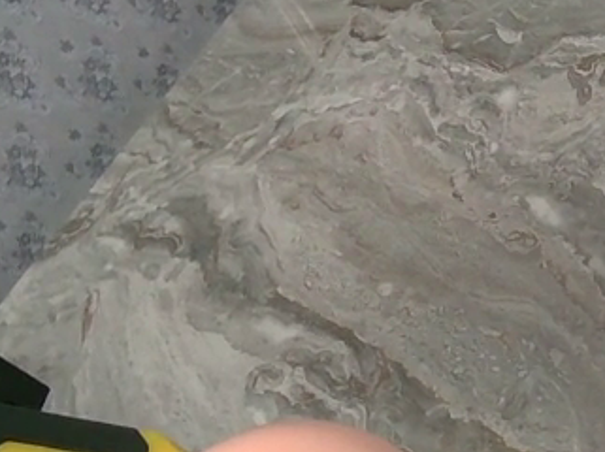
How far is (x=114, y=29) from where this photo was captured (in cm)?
78.7

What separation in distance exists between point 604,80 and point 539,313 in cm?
18.7

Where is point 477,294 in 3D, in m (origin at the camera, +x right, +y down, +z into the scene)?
(0.108, 0.043, 0.445)

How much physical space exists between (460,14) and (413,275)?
25.9 centimetres

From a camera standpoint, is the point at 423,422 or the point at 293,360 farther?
the point at 293,360

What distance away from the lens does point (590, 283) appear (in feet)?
1.347

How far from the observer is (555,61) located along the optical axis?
1.731 ft

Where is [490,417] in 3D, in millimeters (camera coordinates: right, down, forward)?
(104, 106, 395)

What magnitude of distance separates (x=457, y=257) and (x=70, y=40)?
18.85 inches

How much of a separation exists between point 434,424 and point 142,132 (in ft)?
1.483

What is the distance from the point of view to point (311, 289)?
51.4 cm

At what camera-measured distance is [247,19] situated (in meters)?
0.776

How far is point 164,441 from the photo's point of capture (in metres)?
0.135

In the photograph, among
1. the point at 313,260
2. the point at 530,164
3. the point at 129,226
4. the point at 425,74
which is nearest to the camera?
the point at 530,164

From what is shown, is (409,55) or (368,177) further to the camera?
(409,55)

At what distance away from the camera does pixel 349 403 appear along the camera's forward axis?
44.5cm

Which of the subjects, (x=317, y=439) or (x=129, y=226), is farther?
(x=129, y=226)

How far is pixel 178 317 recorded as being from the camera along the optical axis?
0.564 m

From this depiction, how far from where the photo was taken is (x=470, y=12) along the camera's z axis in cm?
61.0

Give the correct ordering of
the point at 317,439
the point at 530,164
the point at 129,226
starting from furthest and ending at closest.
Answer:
the point at 129,226
the point at 530,164
the point at 317,439

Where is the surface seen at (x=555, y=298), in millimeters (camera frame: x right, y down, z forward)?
(148, 43, 417)

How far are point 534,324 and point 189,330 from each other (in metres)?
0.256

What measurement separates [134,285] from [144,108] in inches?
11.17
